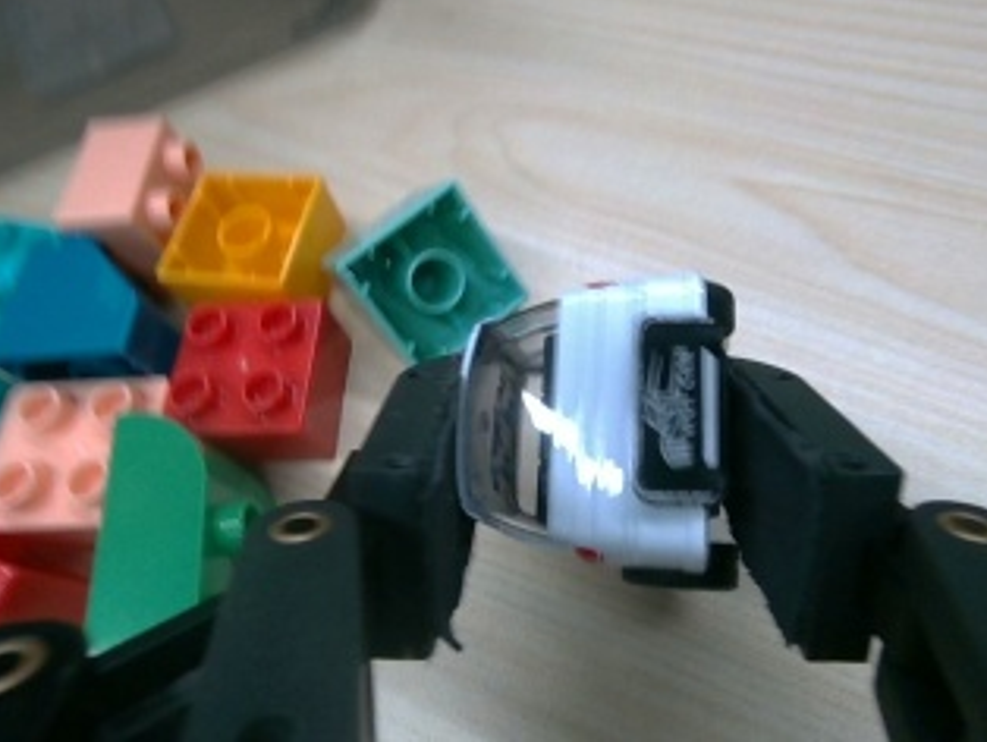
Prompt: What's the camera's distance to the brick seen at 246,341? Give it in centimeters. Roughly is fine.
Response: 15

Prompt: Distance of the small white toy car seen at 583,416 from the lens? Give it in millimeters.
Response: 86

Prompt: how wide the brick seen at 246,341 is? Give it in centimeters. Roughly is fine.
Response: 4

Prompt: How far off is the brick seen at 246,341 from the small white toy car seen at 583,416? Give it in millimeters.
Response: 93

